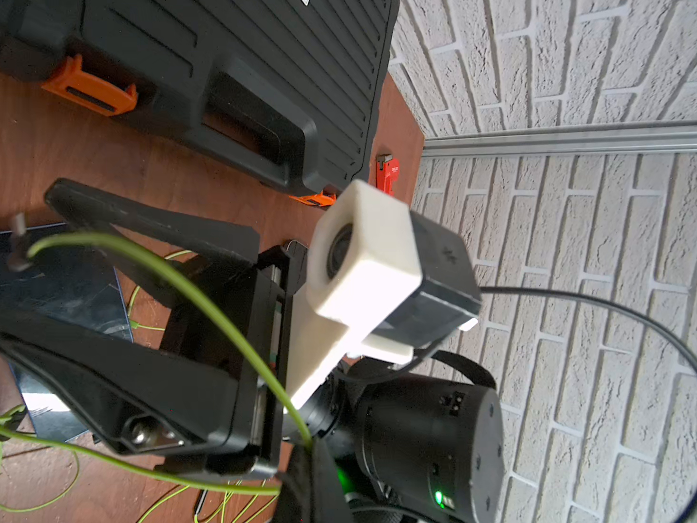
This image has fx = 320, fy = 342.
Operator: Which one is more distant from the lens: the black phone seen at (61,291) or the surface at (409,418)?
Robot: black phone seen at (61,291)
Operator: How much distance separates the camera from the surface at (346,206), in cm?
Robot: 9.3
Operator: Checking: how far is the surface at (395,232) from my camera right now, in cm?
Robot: 9.0
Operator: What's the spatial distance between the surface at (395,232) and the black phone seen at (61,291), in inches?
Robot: 9.3
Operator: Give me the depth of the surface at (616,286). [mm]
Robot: 641
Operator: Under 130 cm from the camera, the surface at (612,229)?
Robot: Yes.
